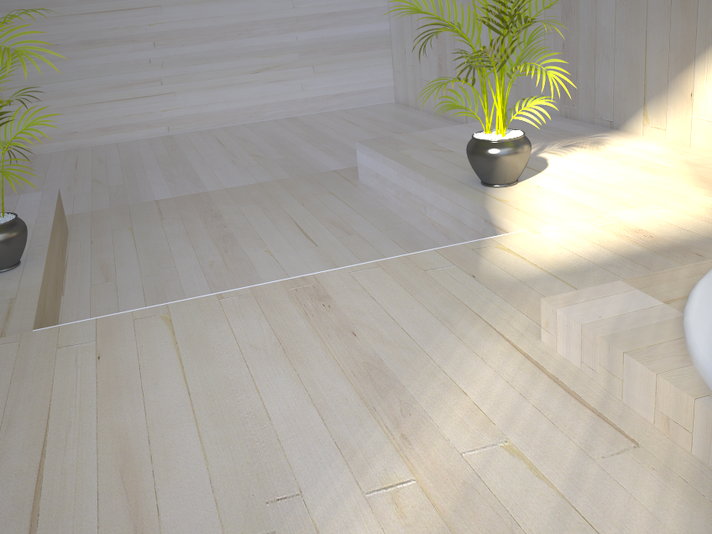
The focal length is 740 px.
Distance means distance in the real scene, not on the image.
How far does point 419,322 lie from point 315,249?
5.00ft

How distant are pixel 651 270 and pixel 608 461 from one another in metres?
1.06

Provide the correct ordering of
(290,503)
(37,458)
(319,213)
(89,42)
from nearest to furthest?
1. (290,503)
2. (37,458)
3. (319,213)
4. (89,42)

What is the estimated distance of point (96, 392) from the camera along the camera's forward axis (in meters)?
2.00

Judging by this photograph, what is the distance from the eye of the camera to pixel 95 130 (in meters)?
6.85

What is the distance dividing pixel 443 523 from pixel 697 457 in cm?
55

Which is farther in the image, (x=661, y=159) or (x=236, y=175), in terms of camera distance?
(x=236, y=175)

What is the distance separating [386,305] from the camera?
2.37 meters

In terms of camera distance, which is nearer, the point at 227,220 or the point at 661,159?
the point at 661,159

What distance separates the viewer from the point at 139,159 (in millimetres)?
6099

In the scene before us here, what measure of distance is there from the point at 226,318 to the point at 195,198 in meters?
2.57

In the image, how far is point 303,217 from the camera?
4214 millimetres

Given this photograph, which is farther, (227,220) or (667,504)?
(227,220)

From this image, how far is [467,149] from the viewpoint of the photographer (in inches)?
138

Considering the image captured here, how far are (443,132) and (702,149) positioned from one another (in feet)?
5.09

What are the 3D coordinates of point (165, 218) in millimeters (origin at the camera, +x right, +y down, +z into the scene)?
(-1144, -290, 4423)

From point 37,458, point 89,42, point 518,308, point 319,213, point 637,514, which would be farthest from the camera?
point 89,42

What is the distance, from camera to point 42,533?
4.91 feet

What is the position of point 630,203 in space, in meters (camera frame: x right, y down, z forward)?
(1.13, -0.26, 3.11)

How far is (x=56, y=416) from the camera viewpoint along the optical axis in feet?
6.25

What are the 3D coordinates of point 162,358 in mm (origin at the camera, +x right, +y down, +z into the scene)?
(-563, 264, 2160)

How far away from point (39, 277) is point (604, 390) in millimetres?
2136

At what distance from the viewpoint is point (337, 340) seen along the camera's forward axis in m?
2.17
